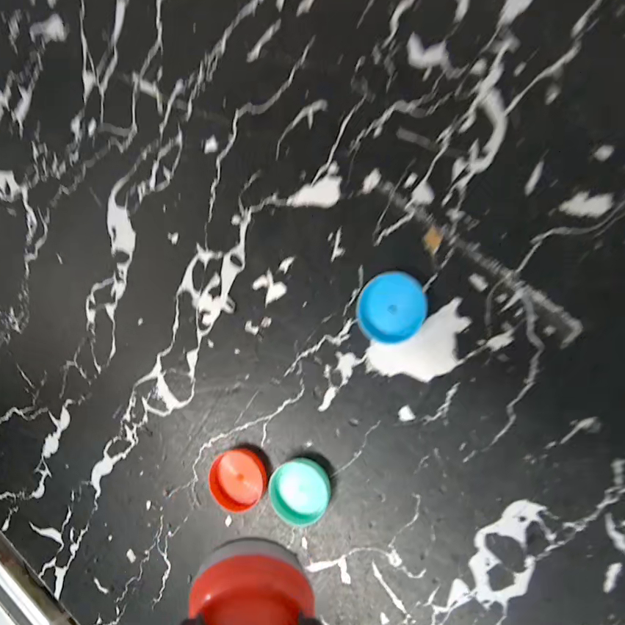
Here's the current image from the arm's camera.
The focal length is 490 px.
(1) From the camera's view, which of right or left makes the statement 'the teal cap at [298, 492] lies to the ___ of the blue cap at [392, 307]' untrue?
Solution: right
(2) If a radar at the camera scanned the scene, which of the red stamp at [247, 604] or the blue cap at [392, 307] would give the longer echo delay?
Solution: the blue cap
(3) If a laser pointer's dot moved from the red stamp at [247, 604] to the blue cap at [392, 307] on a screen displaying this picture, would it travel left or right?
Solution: right
